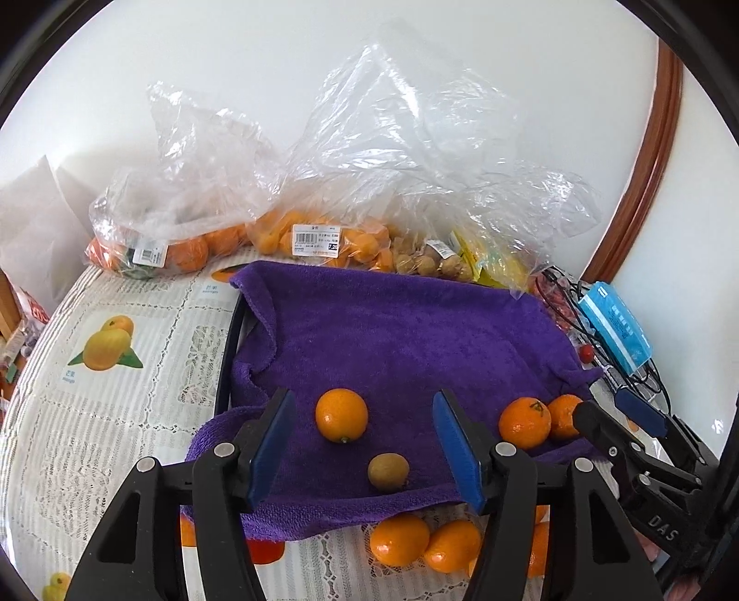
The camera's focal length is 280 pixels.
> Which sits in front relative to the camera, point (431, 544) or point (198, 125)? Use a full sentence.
Of the two, point (431, 544) and point (198, 125), the one nearest the camera is point (431, 544).
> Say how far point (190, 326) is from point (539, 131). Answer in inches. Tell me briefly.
As the crow flies, point (190, 326) to point (539, 131) is 22 inches.
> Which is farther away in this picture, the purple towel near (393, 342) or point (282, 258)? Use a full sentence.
Given the purple towel near (393, 342) and point (282, 258), the farther one from the lens is point (282, 258).
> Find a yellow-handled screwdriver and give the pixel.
I don't see the yellow-handled screwdriver anywhere in the frame.
